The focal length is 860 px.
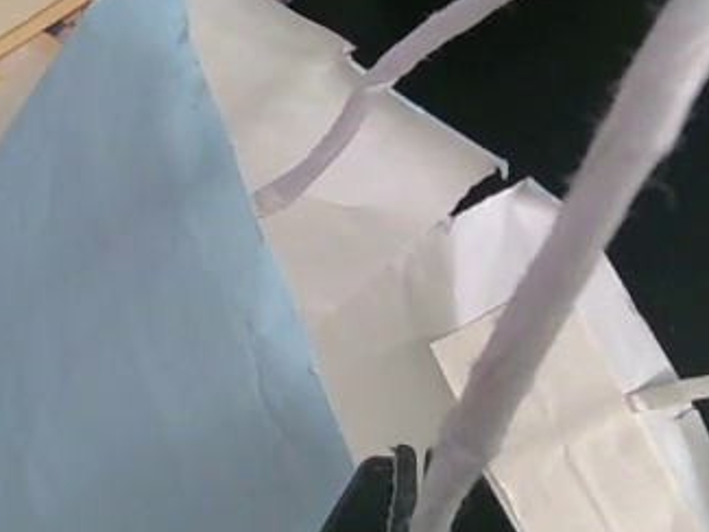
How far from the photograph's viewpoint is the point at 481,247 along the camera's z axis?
8.99 inches

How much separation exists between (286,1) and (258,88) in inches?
11.56

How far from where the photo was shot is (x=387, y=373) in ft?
0.777

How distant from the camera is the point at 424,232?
0.753 ft

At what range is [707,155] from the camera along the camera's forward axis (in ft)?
1.398

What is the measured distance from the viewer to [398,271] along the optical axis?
23.2 centimetres

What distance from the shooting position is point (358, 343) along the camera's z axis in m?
0.236

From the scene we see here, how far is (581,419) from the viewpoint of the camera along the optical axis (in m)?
0.221

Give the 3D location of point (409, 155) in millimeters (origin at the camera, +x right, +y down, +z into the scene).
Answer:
(14, -29, 220)

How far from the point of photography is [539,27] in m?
0.479

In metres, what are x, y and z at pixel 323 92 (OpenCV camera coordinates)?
(-0.007, -0.039, 0.193)

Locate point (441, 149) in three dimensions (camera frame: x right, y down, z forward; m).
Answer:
(0.023, -0.031, 0.222)

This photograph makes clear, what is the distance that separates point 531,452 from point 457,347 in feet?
0.108

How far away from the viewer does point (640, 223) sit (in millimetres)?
414
